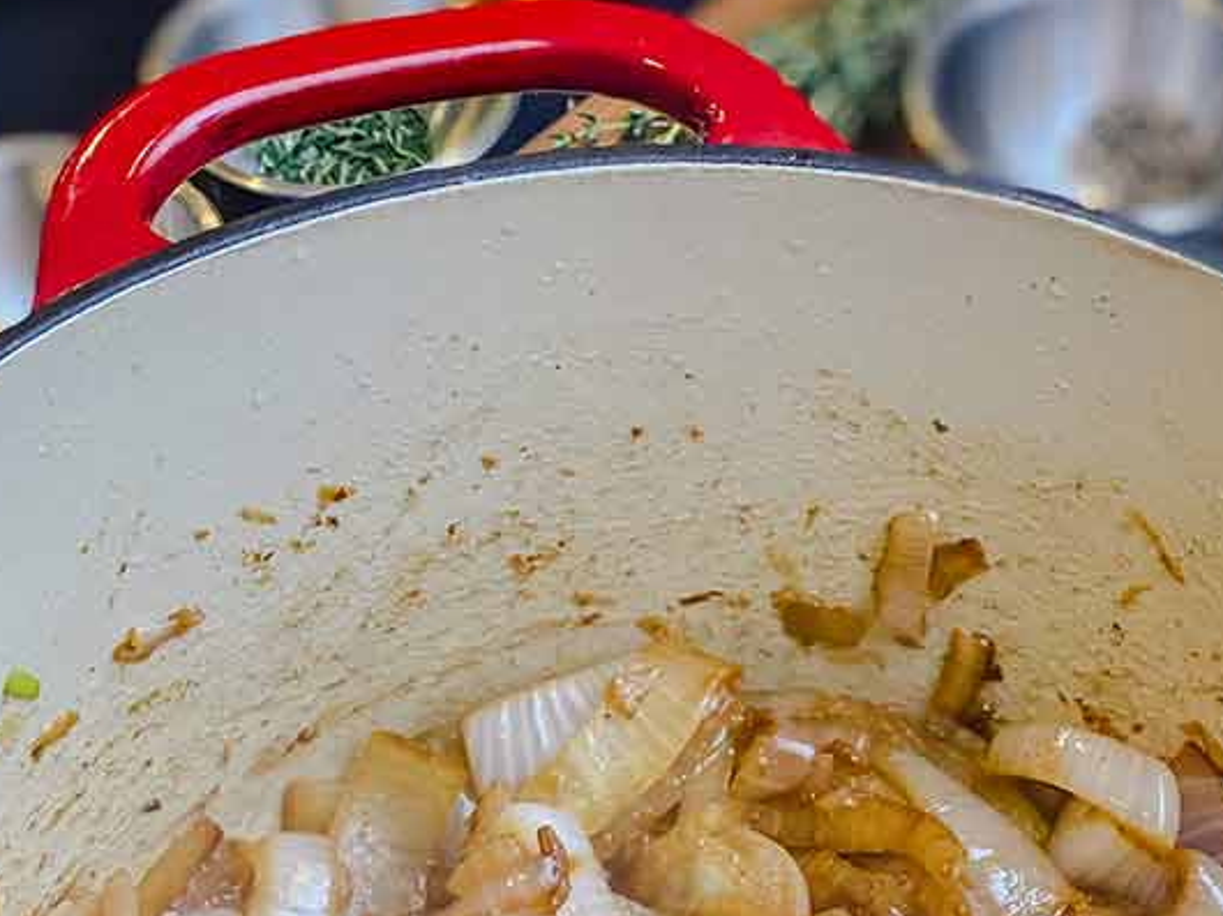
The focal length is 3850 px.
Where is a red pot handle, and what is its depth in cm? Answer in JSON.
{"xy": [395, 74], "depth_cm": 61.5}
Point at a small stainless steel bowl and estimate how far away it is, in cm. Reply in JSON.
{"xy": [312, 5], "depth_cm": 86.6}
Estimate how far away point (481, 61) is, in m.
0.621
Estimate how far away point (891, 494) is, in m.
0.679
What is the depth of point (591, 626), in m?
0.701
